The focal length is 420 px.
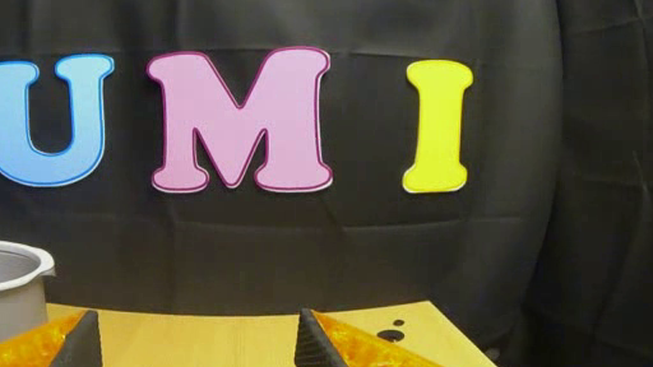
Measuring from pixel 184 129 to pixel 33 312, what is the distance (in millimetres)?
466

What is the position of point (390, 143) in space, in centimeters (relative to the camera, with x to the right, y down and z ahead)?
(13.3, -8.8, 81.6)

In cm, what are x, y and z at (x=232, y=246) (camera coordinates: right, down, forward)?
(-18.1, 14.4, 78.7)

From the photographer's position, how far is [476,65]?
2.752 ft

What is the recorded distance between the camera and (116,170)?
28.53 inches

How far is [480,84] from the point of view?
0.84m

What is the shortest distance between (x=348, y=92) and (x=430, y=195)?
0.30 metres

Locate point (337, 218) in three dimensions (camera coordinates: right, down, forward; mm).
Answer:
(24, 79, 816)

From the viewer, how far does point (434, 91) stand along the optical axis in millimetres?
822

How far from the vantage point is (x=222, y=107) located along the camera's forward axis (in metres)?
0.74

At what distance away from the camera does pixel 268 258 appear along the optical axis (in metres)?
0.80

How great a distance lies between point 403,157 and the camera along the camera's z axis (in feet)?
2.71

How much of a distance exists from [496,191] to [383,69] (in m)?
0.40

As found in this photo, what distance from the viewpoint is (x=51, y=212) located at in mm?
707

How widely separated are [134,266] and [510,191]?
33.47 inches

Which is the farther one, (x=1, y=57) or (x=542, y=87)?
(x=542, y=87)

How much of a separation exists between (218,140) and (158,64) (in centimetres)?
21.0

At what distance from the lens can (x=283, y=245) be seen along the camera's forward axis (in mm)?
805

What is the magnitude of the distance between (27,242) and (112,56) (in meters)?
0.51
